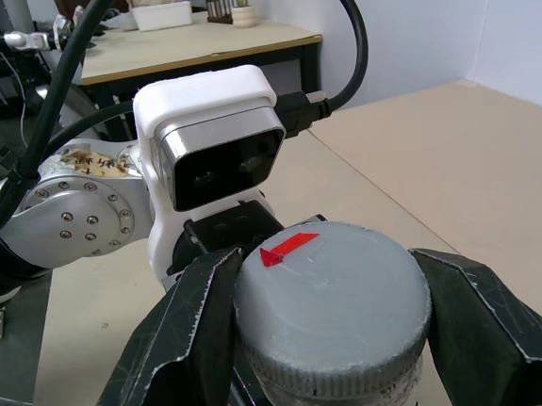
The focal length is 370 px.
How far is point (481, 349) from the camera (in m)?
0.07
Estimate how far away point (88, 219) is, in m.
0.20
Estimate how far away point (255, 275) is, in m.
0.09
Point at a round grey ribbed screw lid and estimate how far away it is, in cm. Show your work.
Pixel: (334, 317)
Endpoints: (236, 310), (430, 310)
Size in the image = 430 - 236 = 194 px
Actual size ~ 4.4 cm
Distance from the camera = focal length * actual size / size in the image = 370 * 4.4 / 194 = 8.4 cm
